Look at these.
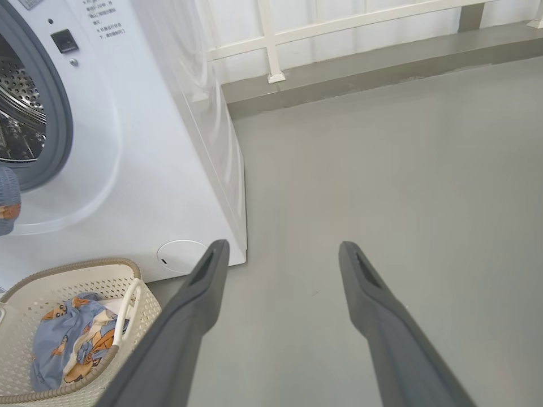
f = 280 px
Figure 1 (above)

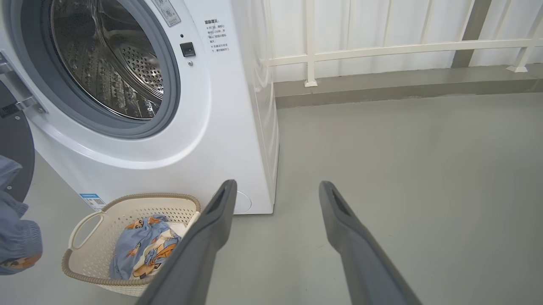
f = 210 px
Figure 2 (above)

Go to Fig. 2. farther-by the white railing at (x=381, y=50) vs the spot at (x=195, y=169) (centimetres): 54
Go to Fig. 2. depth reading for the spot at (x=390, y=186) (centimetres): 63
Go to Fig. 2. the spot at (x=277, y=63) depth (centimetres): 109
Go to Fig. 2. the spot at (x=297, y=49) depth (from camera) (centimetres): 109
